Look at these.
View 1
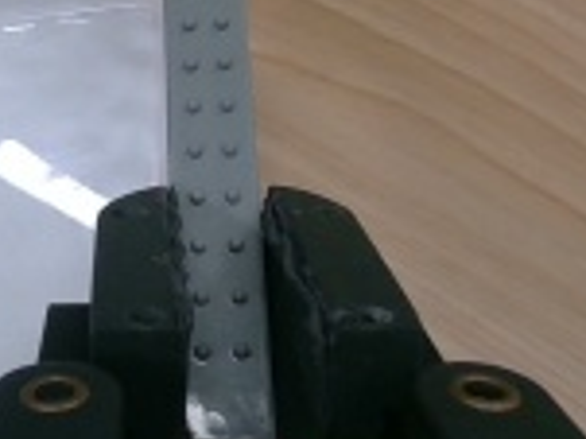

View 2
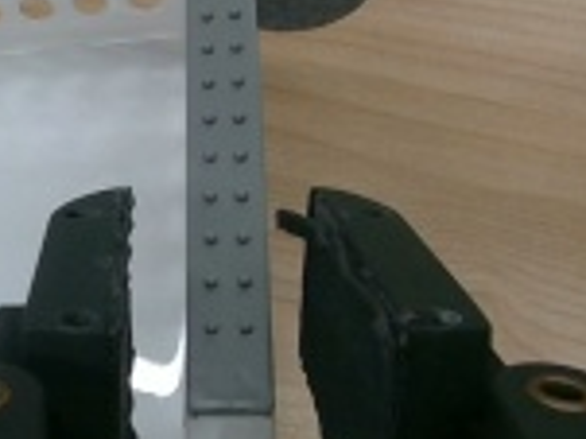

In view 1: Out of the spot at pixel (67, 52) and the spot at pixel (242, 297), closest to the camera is the spot at pixel (242, 297).
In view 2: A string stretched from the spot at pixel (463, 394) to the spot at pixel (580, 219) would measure 128 mm.
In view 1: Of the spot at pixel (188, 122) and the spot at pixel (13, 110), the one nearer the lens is the spot at pixel (188, 122).
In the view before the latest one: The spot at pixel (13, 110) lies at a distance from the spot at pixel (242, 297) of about 124 mm.
